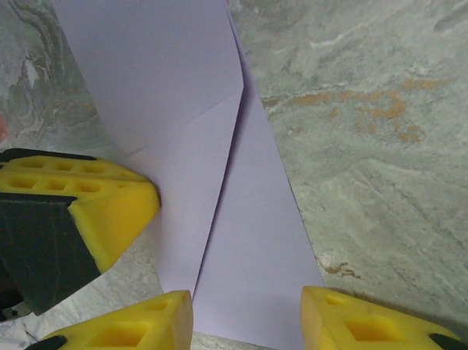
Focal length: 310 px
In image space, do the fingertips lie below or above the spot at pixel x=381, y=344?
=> above
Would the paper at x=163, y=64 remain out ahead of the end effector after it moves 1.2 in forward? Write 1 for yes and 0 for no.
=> 1
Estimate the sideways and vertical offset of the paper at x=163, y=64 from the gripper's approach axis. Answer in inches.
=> left: 1.3, up: 2.6
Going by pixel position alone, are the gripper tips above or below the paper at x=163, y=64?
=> below
